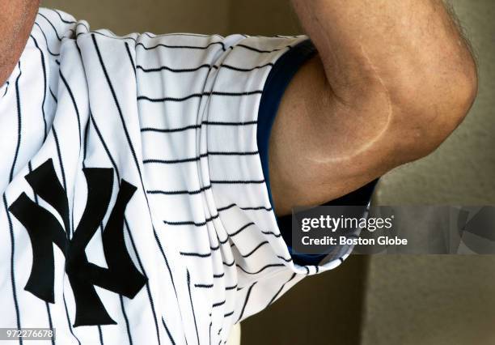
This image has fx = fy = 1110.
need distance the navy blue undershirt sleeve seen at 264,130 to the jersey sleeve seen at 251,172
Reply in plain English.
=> The navy blue undershirt sleeve seen at 264,130 and the jersey sleeve seen at 251,172 sit about 3.3 cm from each other.
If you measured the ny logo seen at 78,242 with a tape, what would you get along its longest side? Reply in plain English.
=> Taking its longest dimension, the ny logo seen at 78,242 measures about 13.2 cm.
